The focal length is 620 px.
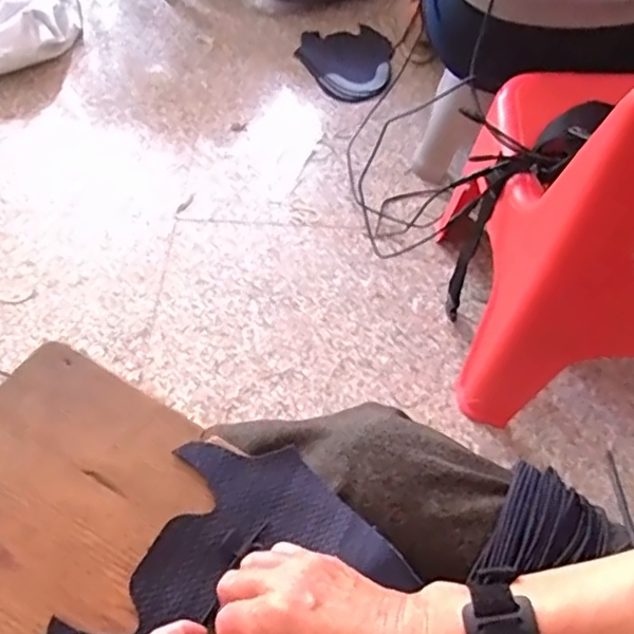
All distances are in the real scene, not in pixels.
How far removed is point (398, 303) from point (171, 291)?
1.268ft

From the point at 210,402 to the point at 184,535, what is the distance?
1.729 feet

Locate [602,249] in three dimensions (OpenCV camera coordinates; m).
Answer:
(0.310, -0.073, 0.675)

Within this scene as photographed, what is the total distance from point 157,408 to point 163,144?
90.3cm

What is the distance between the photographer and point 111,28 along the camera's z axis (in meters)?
1.501

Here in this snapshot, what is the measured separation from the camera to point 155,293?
1051 millimetres

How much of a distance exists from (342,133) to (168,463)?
0.984 m

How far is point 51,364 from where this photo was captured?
0.497 meters

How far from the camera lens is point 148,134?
1.275 meters

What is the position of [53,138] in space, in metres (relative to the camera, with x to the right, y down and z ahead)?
(-0.530, -0.358, 1.253)

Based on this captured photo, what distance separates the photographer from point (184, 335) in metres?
1.006

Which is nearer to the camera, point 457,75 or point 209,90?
point 457,75

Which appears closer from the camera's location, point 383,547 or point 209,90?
point 383,547

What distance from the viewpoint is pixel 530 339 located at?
0.792 m

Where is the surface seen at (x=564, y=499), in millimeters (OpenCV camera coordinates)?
(178, 131, 446)

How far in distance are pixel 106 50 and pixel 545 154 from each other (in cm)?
110.6

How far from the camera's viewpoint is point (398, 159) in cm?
126.1

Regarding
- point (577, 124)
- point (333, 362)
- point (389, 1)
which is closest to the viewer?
point (577, 124)

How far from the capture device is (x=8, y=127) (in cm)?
126.7

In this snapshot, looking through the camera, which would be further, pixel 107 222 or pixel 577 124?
pixel 107 222

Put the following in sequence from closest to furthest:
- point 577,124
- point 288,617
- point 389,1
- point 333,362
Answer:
1. point 288,617
2. point 577,124
3. point 333,362
4. point 389,1

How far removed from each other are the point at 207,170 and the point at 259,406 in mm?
521

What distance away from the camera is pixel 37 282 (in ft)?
3.459
